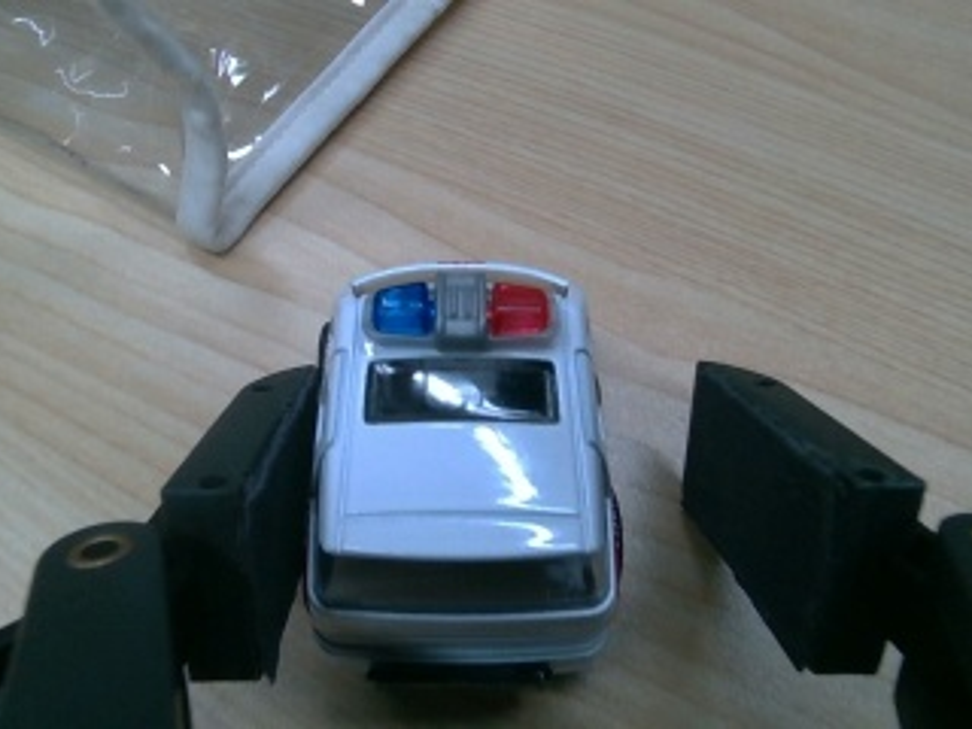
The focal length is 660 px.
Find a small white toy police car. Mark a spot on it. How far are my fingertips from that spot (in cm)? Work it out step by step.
Where the fingertips would meet: at (500, 402), depth ≈ 11.2 cm
Small white toy police car: at (466, 514), depth ≈ 7.3 cm
Forward = object depth - fingertip depth = 7.3 - 11.2 = -3.9 cm
Right of the fingertips ≈ -0.7 cm
Down from the fingertips ≈ 1.0 cm
Straight-line distance = √(forward² + right² + down²) = √((-3.9)² + (-0.7)² + 1.0²) = 4.1 cm
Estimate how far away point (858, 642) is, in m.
0.067
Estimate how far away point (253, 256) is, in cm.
13.4
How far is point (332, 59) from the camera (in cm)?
16.7
